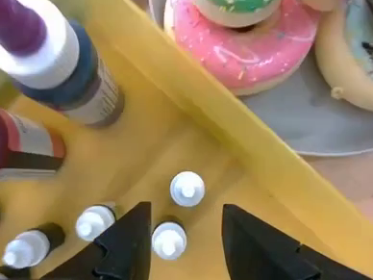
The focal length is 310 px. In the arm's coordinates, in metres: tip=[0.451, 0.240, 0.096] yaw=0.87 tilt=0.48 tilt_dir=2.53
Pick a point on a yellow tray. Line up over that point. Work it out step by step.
Yellow tray: pixel (171, 134)
Going straight down, the gripper lands at: (187, 214)
Error right in the image ≈ -0.009 m
Error up in the image ≈ 0.048 m
Image right, in the arm's axes = (cos(yaw), sin(yaw)) = (cos(0.87), sin(0.87)) = (0.645, 0.764)
Image up, in the arm's axes = (-sin(yaw), cos(yaw)) = (-0.764, 0.645)
Move = error right × image right + error up × image up = -0.009 × (0.645, 0.764) + 0.048 × (-0.764, 0.645) = (-0.042, 0.024) m
Goal = tip + move = (0.451, 0.240) + (-0.042, 0.024) = (0.409, 0.264) m
Length of the move = √((-0.042)² + 0.024²) = 0.048 m
Lined up already (within 0.02 m)? 0.048 ≥ 0.02, so no
